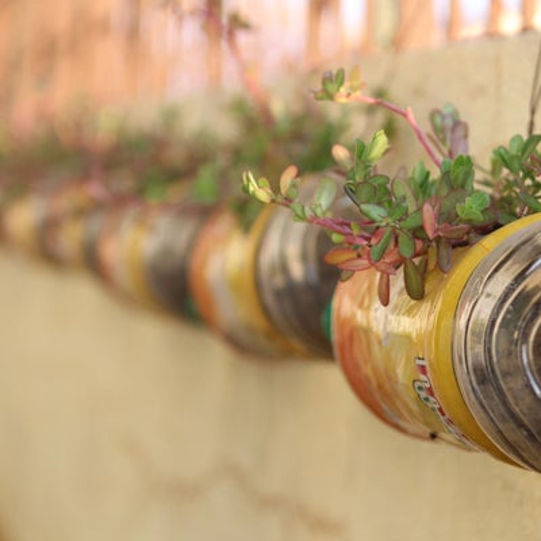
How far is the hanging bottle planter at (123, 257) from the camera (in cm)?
181.2
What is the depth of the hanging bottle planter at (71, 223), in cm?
221.5
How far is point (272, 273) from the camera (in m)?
1.300
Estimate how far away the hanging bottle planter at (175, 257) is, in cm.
163.4
